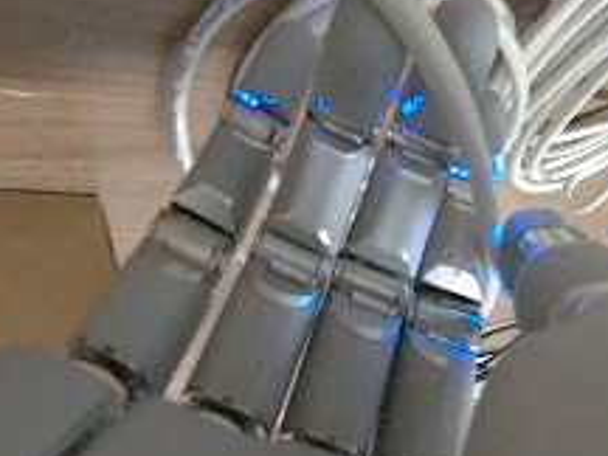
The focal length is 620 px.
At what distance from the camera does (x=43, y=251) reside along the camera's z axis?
0.210 meters

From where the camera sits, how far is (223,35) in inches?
7.31

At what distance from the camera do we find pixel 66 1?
163 millimetres

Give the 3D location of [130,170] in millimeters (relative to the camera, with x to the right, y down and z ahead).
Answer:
(-59, -17, 226)

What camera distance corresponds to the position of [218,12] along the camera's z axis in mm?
178

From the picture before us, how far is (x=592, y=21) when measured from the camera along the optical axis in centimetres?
20.1

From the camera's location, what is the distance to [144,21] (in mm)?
174

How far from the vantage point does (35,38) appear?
169 millimetres

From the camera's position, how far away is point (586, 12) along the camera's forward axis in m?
0.197

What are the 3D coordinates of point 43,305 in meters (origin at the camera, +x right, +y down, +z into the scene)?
(-0.081, 0.023, 0.201)

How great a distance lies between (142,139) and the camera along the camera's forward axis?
0.213 meters

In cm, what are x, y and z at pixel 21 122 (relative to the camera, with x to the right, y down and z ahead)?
(-8.1, -2.7, 19.2)
